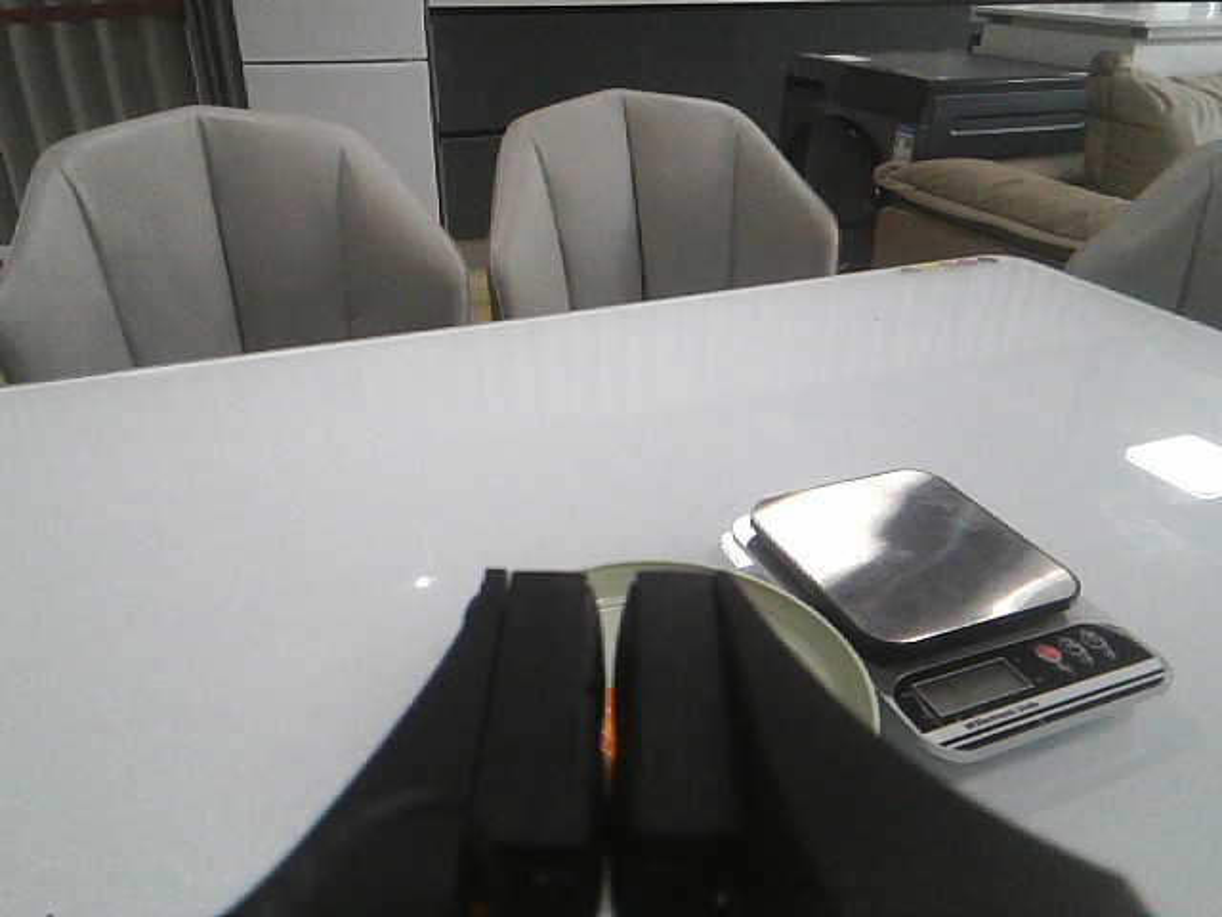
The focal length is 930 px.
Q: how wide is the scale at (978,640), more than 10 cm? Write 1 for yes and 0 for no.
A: 1
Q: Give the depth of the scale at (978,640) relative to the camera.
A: Approximately 0.477 m
